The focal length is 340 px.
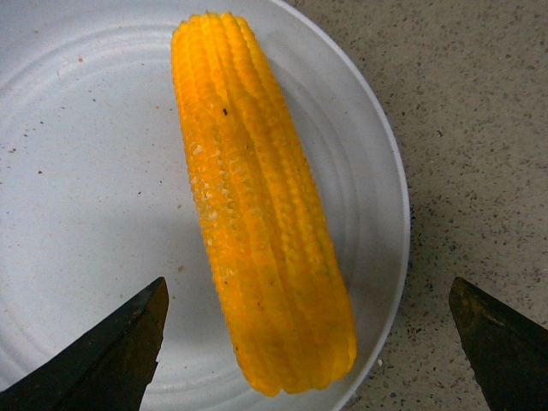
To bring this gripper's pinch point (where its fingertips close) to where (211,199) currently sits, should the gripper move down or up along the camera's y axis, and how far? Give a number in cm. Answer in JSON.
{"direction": "up", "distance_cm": 2.6}

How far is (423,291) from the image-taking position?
17.3 cm

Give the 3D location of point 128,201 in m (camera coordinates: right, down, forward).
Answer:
(-0.069, -0.004, 0.160)

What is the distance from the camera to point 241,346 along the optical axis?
12.1 cm

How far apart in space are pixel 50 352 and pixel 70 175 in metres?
0.081

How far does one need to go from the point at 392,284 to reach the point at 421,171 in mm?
67

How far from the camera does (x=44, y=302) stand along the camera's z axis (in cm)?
15.5

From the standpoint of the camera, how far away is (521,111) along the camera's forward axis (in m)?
0.184

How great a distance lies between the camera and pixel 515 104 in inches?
7.23

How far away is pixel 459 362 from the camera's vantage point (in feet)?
0.562

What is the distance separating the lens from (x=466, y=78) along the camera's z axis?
0.600 ft

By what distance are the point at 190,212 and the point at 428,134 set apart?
0.423 ft

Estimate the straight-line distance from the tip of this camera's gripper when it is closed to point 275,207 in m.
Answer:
0.033

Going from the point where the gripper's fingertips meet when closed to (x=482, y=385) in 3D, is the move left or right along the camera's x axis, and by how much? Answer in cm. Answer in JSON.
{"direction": "right", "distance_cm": 4.7}

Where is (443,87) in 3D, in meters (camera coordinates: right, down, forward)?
(0.091, -0.066, 0.181)

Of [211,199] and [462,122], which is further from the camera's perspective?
[462,122]

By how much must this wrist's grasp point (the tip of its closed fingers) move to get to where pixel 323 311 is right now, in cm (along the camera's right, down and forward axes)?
(0.9, 1.4, 2.0)

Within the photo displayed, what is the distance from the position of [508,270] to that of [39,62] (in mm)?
251

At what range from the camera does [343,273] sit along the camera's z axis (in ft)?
0.533

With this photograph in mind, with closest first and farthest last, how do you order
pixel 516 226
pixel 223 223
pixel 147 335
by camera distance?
pixel 147 335
pixel 223 223
pixel 516 226

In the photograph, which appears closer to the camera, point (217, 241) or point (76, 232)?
point (217, 241)

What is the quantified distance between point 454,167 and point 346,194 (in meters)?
0.066

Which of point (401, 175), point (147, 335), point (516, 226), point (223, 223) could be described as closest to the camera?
point (147, 335)

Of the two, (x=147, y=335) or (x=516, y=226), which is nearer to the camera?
(x=147, y=335)

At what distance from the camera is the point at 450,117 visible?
180 millimetres

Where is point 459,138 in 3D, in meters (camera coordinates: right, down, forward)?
(0.098, -0.038, 0.180)

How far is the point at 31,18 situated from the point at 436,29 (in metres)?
0.196
